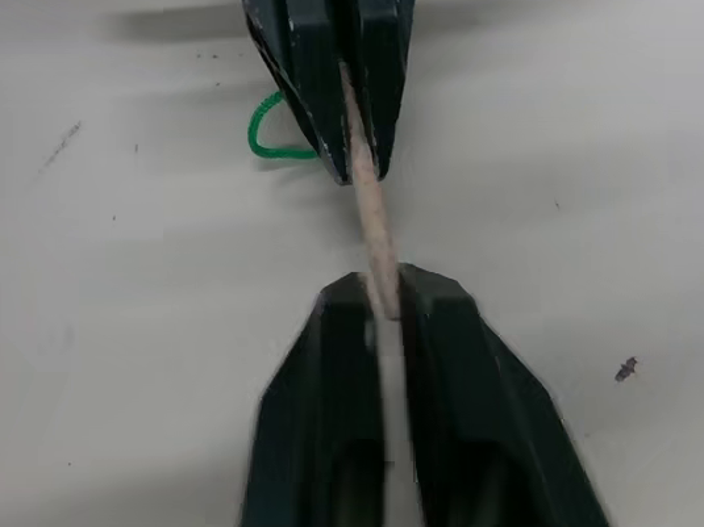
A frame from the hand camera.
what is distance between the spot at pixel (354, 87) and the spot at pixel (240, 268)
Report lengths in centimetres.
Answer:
5.1cm
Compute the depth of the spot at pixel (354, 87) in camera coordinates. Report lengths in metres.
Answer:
0.102m
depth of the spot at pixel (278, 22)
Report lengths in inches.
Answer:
3.6in
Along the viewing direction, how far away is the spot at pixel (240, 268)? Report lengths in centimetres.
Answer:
12.5cm
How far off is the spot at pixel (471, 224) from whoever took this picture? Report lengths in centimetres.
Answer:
12.8cm
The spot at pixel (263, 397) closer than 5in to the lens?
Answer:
yes
